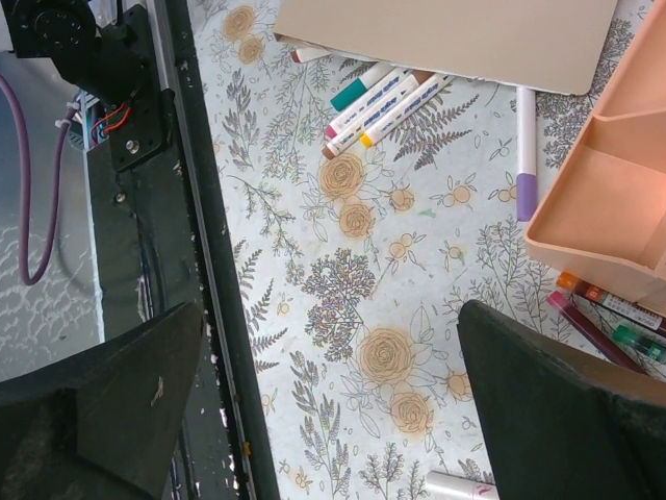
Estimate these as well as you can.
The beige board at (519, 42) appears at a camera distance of 33cm.
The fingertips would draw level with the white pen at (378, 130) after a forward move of 22cm.
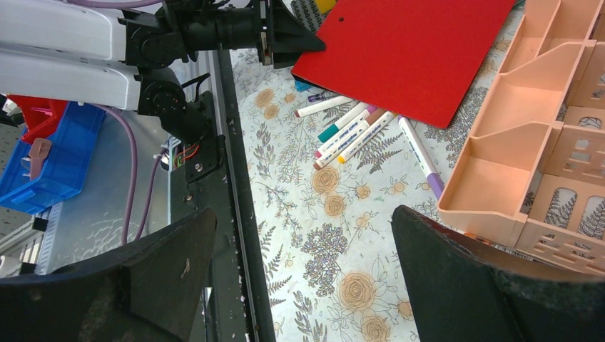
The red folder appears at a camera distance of 41cm.
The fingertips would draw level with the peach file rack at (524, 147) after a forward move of 11cm.
